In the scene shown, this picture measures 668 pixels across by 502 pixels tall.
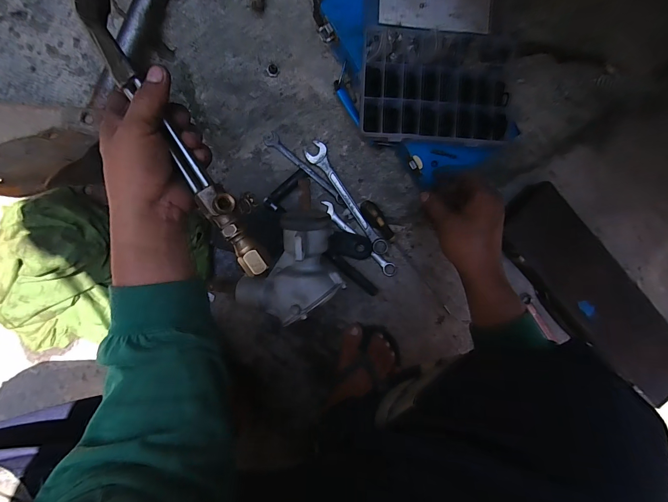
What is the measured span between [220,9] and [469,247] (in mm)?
475

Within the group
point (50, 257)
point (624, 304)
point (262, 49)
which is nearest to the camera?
point (50, 257)

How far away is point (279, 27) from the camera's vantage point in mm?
473

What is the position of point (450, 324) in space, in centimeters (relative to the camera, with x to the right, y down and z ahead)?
(20.1, 12.6, 55.5)

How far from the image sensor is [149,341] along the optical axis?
0.260 metres

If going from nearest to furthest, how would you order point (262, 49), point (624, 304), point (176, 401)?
point (176, 401) < point (262, 49) < point (624, 304)

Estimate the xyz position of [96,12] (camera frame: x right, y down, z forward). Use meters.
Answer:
(-0.190, -0.190, 0.256)

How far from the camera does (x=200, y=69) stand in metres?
0.480

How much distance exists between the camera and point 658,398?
1.827 ft

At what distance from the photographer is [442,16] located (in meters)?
0.438

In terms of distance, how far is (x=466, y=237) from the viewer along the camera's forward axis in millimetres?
364

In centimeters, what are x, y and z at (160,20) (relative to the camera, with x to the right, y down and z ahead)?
(-25.1, -33.4, 46.7)

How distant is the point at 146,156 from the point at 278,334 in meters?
0.359

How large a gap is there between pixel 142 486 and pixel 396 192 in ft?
1.482

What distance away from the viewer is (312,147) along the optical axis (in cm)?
51.2

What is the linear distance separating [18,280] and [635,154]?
1006 mm

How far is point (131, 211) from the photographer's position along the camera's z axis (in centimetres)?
26.2

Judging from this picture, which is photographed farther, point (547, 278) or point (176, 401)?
point (547, 278)

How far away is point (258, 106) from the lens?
0.488 meters

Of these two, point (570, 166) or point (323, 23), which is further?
point (570, 166)

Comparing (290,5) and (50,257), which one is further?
(290,5)

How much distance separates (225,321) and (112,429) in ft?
0.939

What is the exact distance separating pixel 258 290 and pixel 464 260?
0.898 ft
